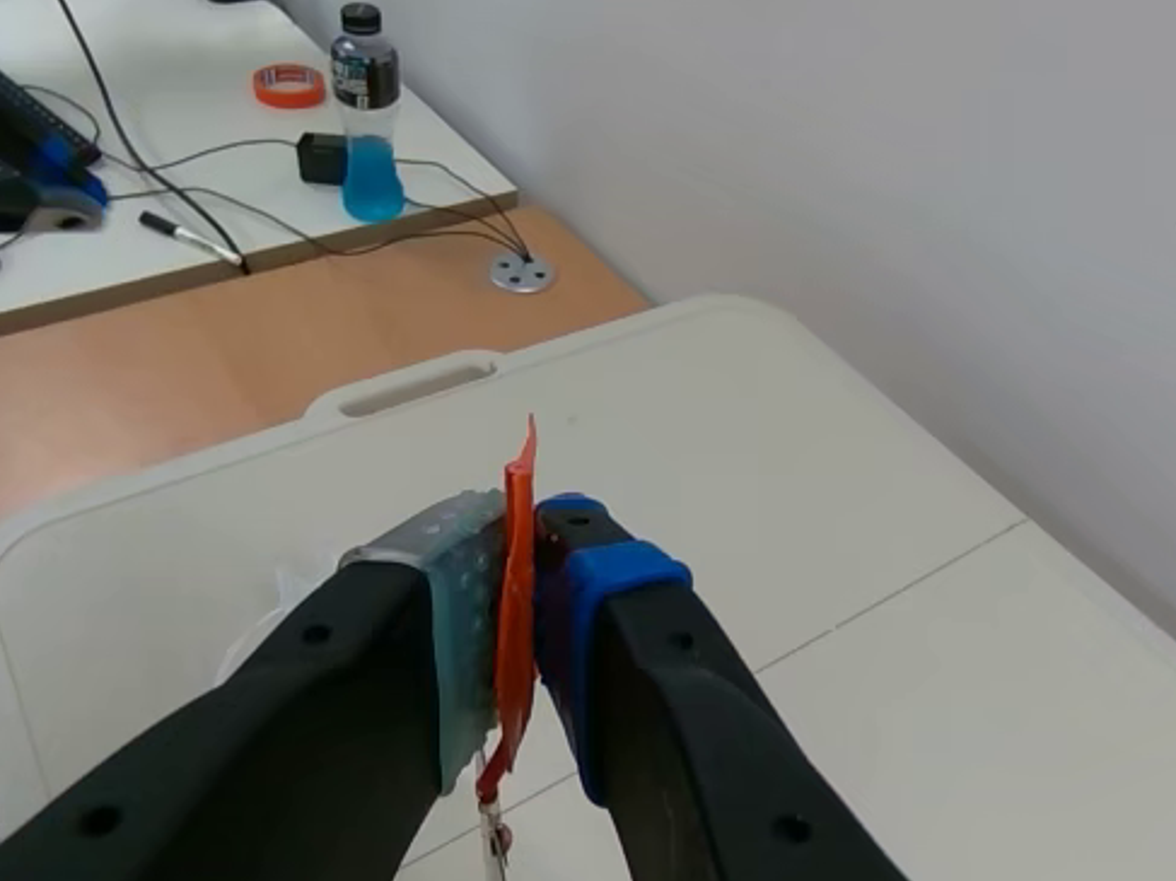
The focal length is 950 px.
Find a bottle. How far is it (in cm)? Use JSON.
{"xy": [365, 61], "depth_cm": 94.7}
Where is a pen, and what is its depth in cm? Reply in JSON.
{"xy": [155, 223], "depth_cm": 101.5}
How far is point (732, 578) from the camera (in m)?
0.52
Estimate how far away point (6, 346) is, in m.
0.88
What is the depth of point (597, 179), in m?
1.05
